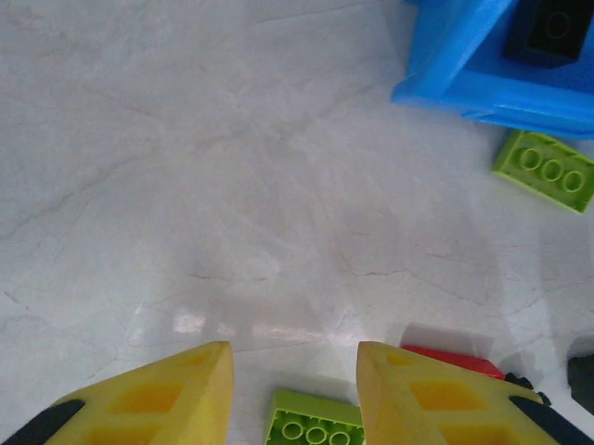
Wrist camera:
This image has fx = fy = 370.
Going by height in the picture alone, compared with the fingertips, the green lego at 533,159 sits higher.
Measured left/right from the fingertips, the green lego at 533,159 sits 146 millimeters right.
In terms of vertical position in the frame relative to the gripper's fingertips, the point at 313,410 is further down.
